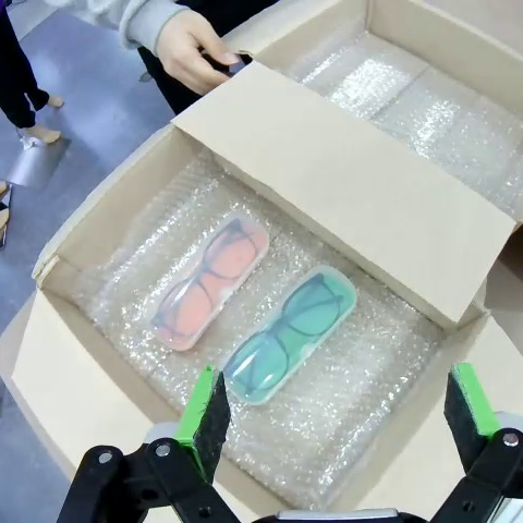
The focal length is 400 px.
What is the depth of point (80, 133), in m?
1.618
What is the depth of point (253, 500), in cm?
29.7
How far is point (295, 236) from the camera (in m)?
0.451
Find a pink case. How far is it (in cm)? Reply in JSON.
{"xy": [209, 281], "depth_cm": 43.2}
